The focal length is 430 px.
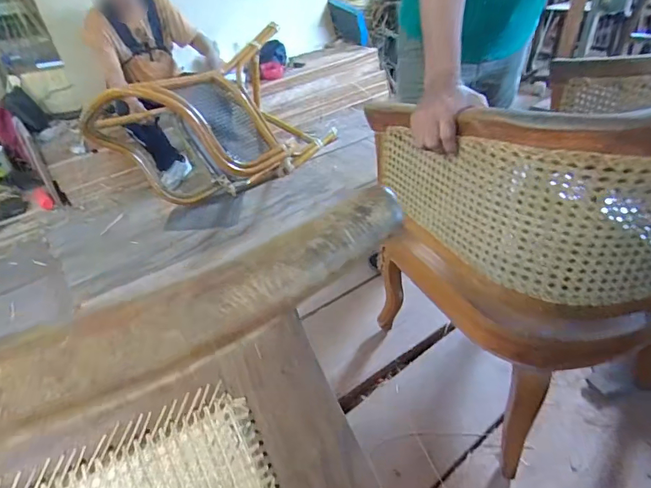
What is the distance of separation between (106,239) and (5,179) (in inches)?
27.07

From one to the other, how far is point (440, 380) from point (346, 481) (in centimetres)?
66.0

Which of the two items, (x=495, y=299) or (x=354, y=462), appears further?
(x=495, y=299)

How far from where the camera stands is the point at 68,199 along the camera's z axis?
2.000 m

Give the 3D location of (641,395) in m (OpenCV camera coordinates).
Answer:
(0.741, 0.356, 1.020)

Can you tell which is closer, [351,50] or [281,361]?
[281,361]

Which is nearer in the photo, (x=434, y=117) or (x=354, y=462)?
(x=354, y=462)

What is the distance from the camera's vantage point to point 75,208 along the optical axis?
200.9 cm

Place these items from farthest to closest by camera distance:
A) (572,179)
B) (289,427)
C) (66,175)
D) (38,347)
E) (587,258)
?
(66,175) > (587,258) > (572,179) > (289,427) > (38,347)

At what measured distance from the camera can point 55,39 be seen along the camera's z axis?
2162 mm

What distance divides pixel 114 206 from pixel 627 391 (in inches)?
82.39

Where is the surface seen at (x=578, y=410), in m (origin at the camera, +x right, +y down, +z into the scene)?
(0.618, 0.406, 1.064)

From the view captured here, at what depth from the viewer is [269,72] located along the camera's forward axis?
236.8 centimetres

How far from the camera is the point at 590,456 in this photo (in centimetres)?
96.0

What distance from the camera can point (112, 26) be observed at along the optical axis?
6.050 feet

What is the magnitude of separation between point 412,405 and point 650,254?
63.0cm

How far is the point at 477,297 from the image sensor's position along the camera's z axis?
0.794m

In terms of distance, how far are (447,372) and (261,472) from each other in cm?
73.7

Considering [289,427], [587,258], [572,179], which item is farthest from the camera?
[587,258]

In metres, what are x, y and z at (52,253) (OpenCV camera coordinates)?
(-1.104, 0.039, 1.760)

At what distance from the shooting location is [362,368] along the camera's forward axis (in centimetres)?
119.3

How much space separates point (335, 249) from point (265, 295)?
0.048 meters

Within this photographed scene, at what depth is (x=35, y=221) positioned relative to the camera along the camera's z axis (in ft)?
6.510
